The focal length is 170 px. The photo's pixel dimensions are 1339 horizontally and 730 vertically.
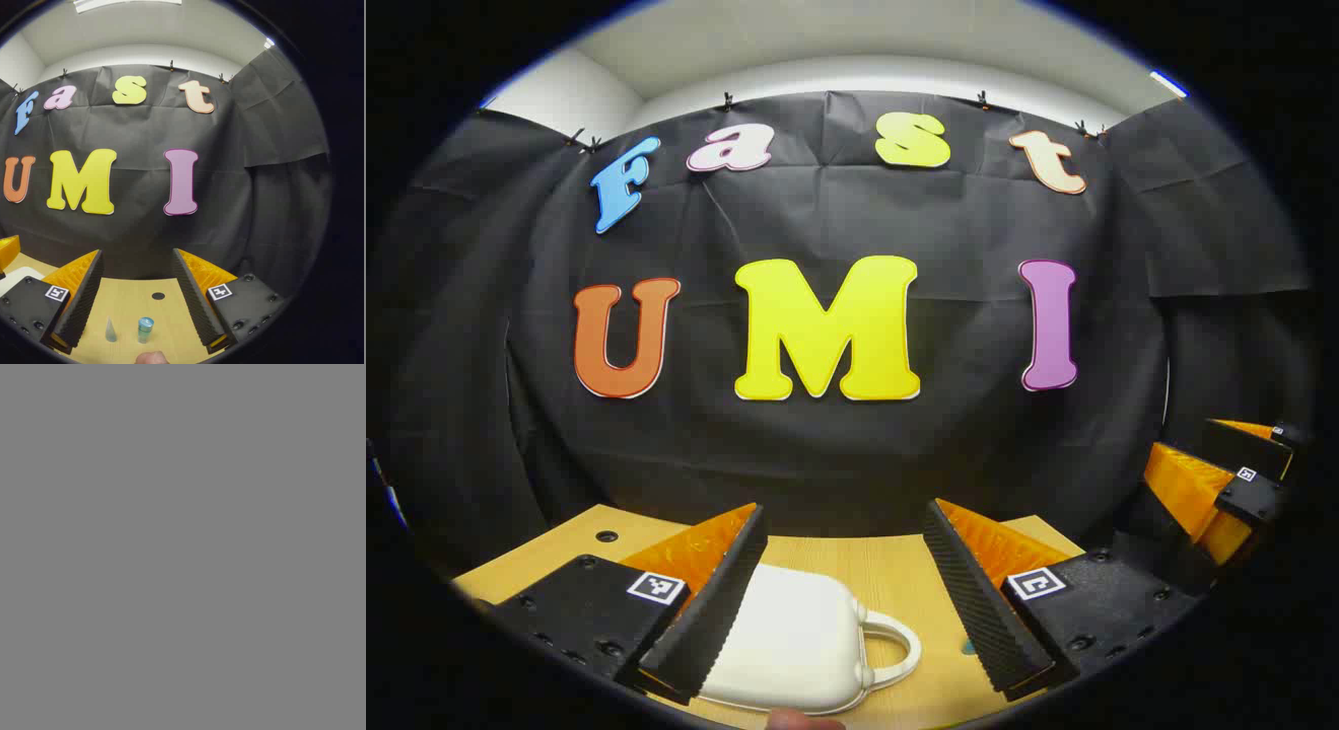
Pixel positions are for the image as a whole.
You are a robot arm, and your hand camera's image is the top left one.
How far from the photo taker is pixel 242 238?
0.84 meters

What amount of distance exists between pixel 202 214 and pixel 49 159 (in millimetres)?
814

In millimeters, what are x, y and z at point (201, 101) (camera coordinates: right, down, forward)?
(139, -504, 836)

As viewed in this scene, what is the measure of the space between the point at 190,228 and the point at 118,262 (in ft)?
1.25

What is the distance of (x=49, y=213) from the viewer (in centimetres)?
57.6

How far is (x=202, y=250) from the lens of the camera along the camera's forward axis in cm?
75.9

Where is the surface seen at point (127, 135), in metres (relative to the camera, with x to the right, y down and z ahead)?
(-0.231, -0.242, 0.703)

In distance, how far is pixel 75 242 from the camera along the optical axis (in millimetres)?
601

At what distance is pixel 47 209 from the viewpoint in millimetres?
575

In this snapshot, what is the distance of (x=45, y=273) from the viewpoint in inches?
17.91

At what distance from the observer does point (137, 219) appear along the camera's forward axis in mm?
671

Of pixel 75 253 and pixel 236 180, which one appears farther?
pixel 236 180

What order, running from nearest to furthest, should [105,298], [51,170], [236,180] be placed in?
[105,298] → [51,170] → [236,180]

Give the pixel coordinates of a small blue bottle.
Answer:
(145, 329)

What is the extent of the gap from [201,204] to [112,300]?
2.028ft

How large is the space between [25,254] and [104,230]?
549 millimetres

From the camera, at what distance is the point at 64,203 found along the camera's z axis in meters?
0.61

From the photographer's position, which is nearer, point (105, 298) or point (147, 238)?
point (105, 298)
